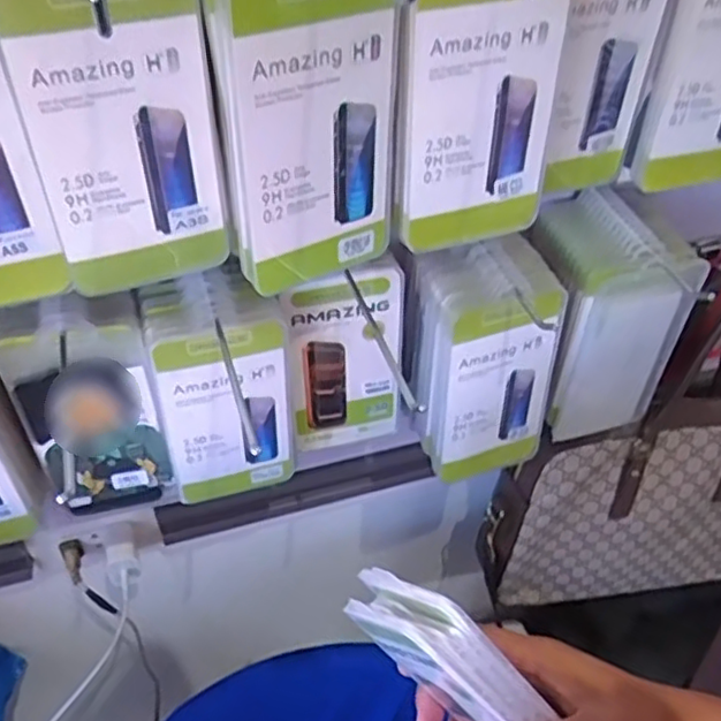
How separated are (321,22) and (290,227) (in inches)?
4.07

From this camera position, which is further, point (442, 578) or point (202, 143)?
point (442, 578)

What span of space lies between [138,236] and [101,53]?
0.097 metres

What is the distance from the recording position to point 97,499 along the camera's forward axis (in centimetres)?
53.0

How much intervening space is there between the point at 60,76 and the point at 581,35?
0.291 meters

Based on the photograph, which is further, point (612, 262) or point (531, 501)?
point (531, 501)

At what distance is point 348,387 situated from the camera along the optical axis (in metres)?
0.556

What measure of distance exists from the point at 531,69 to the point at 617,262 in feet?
0.596

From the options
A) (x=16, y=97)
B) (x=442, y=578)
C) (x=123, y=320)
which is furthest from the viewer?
(x=442, y=578)

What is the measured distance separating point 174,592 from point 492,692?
0.571m

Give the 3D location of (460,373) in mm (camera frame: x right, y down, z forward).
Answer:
(70, 9, 498)

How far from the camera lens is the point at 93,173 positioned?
353mm

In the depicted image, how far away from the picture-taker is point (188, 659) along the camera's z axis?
3.128ft

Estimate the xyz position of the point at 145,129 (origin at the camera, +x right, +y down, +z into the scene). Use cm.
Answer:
(-10.7, -11.5, 35.1)

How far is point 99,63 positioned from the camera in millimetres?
322

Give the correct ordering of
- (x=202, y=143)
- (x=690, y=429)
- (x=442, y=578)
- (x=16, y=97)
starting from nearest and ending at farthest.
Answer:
(x=16, y=97) < (x=202, y=143) < (x=690, y=429) < (x=442, y=578)

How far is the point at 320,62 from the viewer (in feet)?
1.101

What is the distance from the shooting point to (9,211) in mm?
359

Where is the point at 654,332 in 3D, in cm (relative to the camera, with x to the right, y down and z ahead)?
(22.8, -2.2, 55.2)

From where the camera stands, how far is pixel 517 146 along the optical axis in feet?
1.365

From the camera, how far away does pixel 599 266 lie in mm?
519

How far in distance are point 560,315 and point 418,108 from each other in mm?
193

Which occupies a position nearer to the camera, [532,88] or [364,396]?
[532,88]
